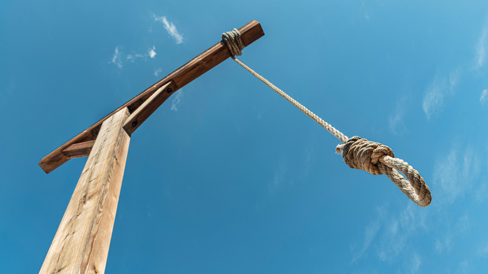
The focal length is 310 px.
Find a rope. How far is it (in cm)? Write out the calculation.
Location: (353, 145)
Edge pixels: (222, 38), (428, 201)
Apparent size = sqrt((428 - 222)**2 + (201 - 38)**2) = 263 px
Real size ~ 130.0 cm
Depth = focal length * real size / apparent size = 310 * 130.0 / 263 = 153.2 cm
